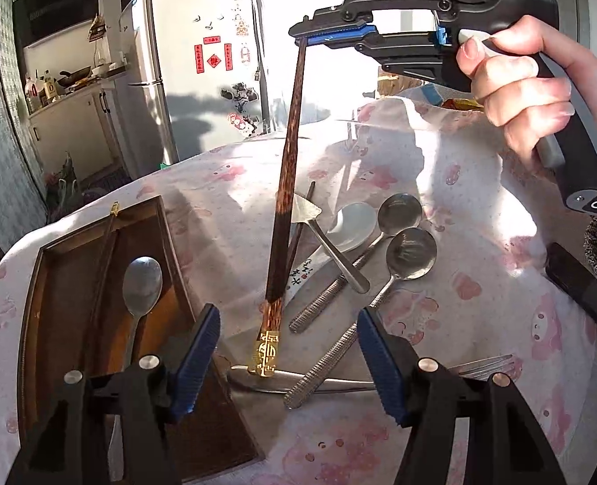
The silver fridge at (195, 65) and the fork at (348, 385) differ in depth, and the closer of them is the fork.
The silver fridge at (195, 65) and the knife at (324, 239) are 0.759 meters apart.
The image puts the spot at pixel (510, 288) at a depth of 0.201 meters.
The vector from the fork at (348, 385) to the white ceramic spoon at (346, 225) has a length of 0.142 meters.
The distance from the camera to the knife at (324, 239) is 0.240 meters.
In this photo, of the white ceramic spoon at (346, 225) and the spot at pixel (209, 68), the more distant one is the spot at pixel (209, 68).
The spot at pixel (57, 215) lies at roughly 1.093 meters from the camera.
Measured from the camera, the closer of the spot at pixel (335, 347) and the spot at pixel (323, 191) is the spot at pixel (335, 347).
